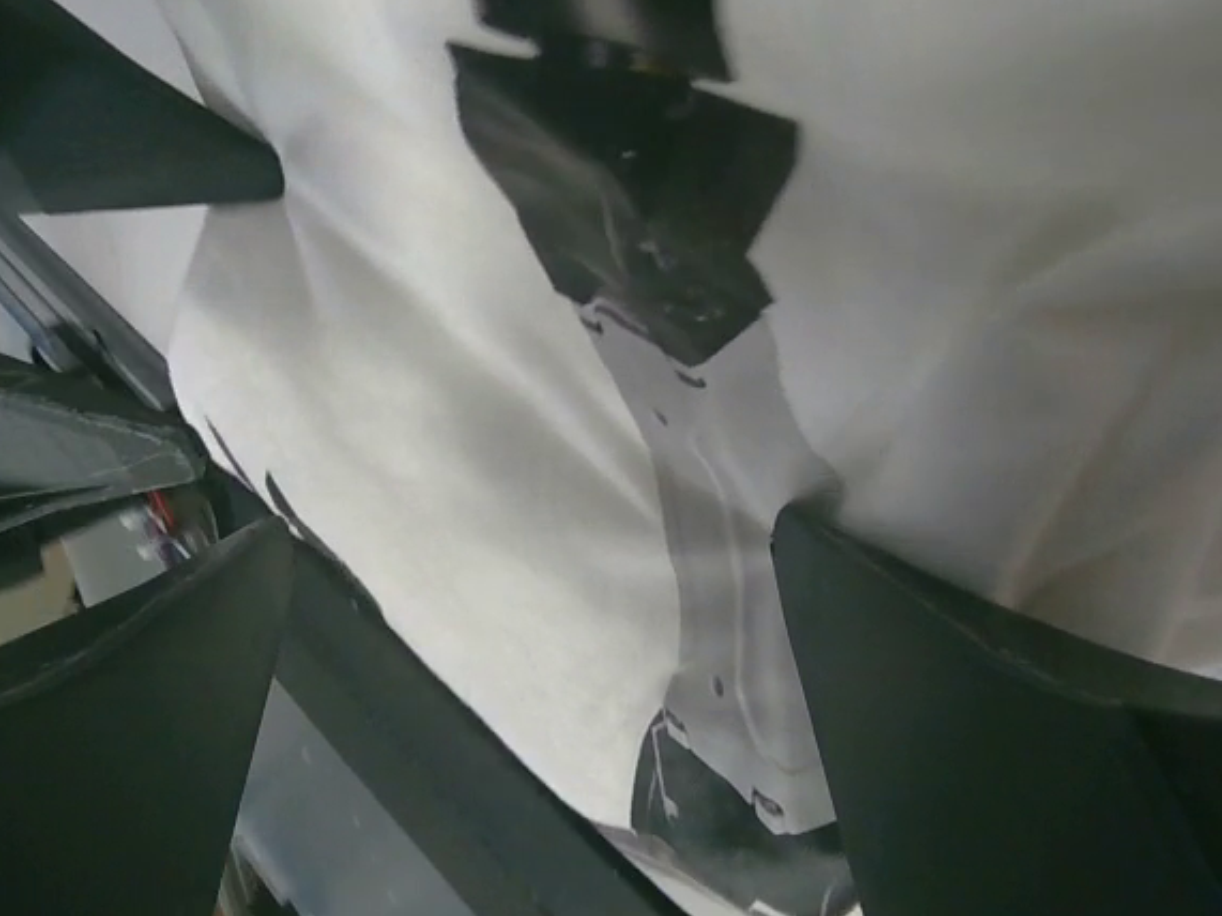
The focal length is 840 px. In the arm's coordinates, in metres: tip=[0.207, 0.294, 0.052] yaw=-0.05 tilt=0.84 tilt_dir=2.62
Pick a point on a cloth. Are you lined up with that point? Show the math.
Cloth: at (987, 257)
Where the gripper would land if lowered vertically: (607, 487)
Offset right in the image ≈ 0.055 m
Offset up in the image ≈ 0.059 m
Image right, in the arm's axes = (cos(yaw), sin(yaw)) = (cos(-0.05), sin(-0.05)) = (0.999, -0.050)
Image up, in the arm's axes = (-sin(yaw), cos(yaw)) = (0.050, 0.999)
Move = offset right × image right + offset up × image up = 0.055 × (0.999, -0.050) + 0.059 × (0.050, 0.999) = (0.058, 0.056) m
Goal = tip + move = (0.207, 0.294) + (0.058, 0.056) = (0.265, 0.350) m
Length of the move = √(0.058² + 0.056²) = 0.081 m
Lined up (within 0.02 m)? 0.081 ≥ 0.02, so no
